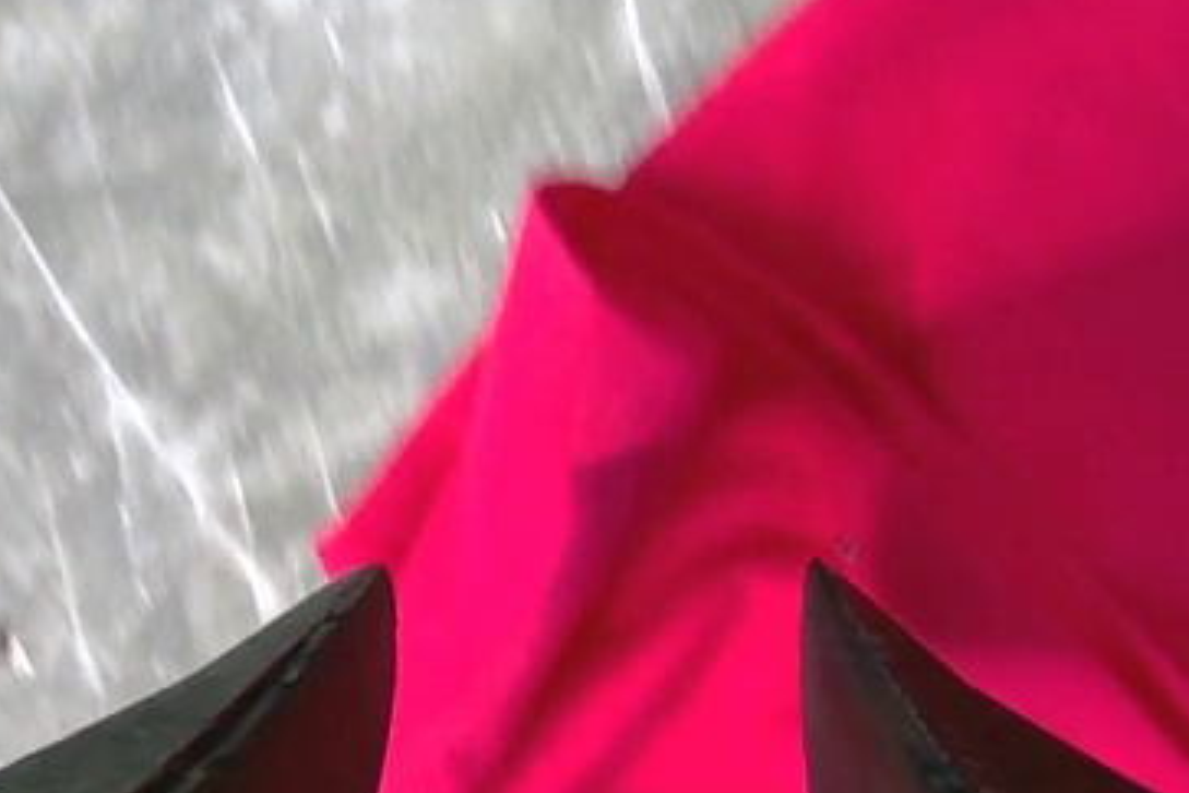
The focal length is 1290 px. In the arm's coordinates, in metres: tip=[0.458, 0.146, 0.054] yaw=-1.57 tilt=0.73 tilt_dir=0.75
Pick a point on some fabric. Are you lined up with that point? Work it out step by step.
Fabric: pixel (1112, 290)
Going straight down, the gripper lands at: (712, 518)
Error right in the picture ≈ 0.045 m
Error up in the picture ≈ 0.036 m
Picture right, in the arm's axes = (cos(yaw), sin(yaw)) = (cos(-1.57), sin(-1.57)) = (0.001, -1.000)
Picture up, in the arm's axes = (-sin(yaw), cos(yaw)) = (1.000, 0.001)
Move = error right * picture right + error up * picture up = 0.045 * (0.001, -1.000) + 0.036 * (1.000, 0.001) = (0.036, -0.045) m
Target = tip + move = (0.458, 0.146) + (0.036, -0.045) = (0.494, 0.101) m
Length of the move = sqrt(0.036^2 + (-0.045)^2) = 0.058 m
Lined up (within 0.02 m)? 0.058 >= 0.02, so no
